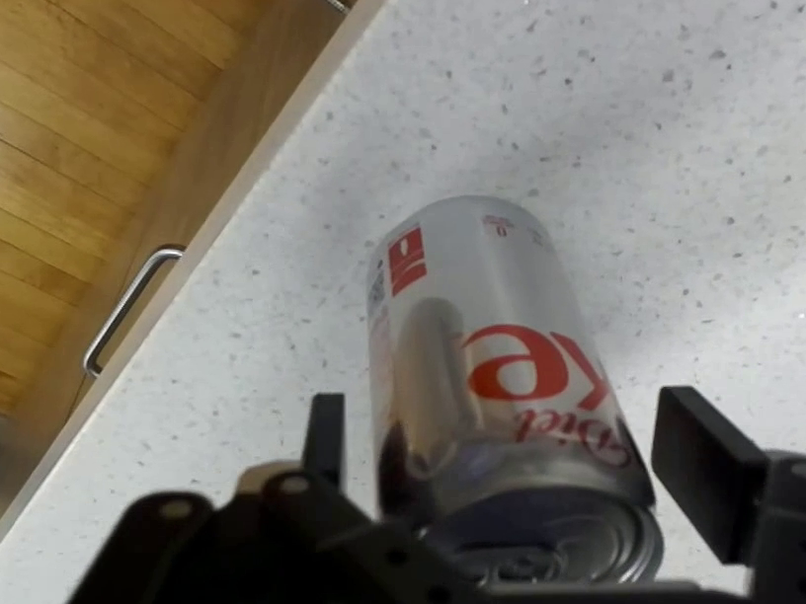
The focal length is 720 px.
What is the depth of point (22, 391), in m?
1.418
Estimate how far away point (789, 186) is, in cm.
20.1
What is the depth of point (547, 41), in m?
0.175
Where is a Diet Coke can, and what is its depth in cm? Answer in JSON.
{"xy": [510, 467], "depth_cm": 13.6}
